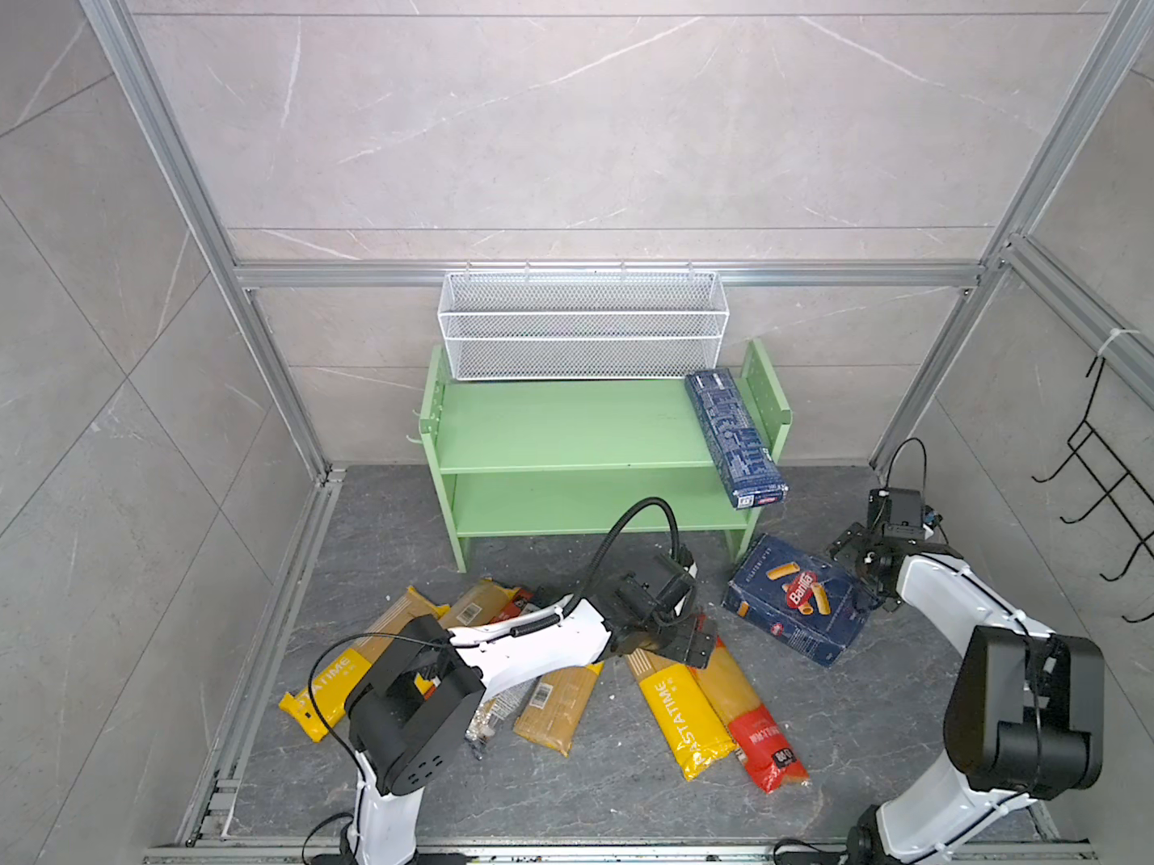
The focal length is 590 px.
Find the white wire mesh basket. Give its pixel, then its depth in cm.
(485, 336), 101.9 cm
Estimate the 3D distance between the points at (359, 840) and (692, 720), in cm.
47.5
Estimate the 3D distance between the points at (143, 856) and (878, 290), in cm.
136.2
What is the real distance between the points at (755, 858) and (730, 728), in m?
0.164
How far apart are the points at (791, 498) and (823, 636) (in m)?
0.349
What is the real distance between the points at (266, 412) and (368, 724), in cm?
78.4
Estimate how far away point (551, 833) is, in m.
0.795
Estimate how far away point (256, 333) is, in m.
0.989
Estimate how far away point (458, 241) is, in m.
0.903
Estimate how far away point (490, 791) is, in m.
0.828
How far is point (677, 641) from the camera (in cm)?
78.3
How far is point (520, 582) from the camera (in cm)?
105.2
